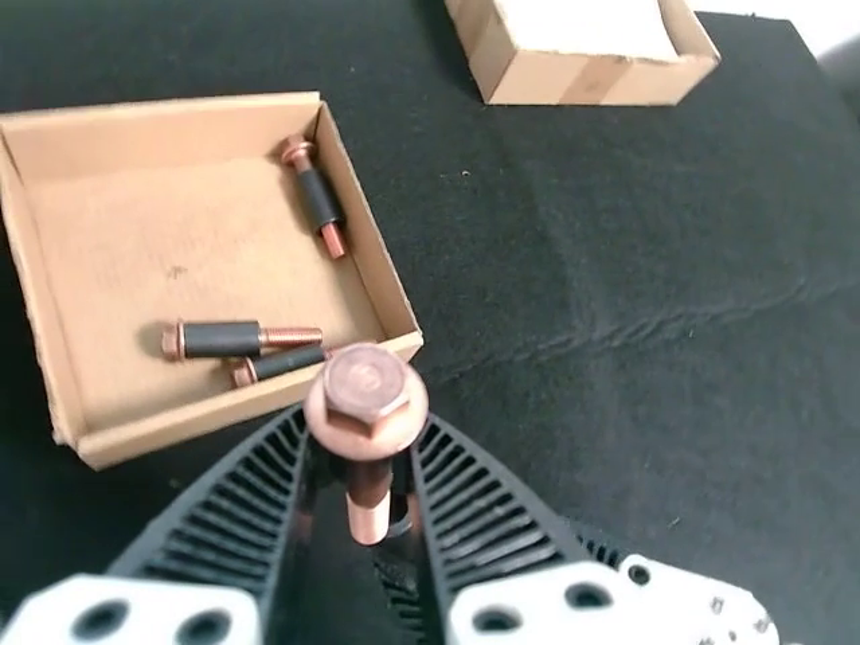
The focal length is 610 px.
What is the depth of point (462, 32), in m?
0.465
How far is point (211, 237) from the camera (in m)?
0.330
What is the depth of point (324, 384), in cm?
10.3
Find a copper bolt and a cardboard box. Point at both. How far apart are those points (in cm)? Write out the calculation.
Copper bolt: at (366, 393), depth ~ 10.2 cm
Cardboard box: at (136, 229), depth ~ 32.0 cm
Offset across the image ~ 15.5 cm
Depth offset = 32.0 - 10.2 = 21.8 cm
Distance = sqrt(offset across the image**2 + depth offset**2) = sqrt(15.5**2 + 21.8**2) = 26.7 cm
